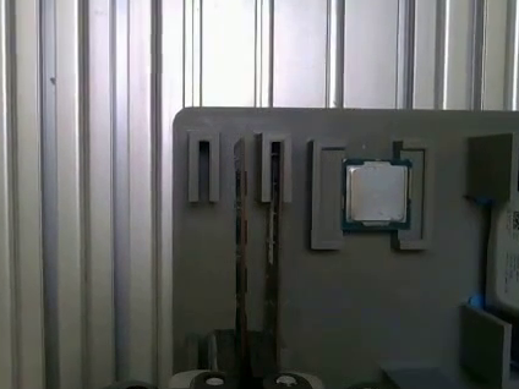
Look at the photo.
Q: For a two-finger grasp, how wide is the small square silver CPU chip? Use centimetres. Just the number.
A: 3.3
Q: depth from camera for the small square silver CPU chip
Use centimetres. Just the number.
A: 24.9
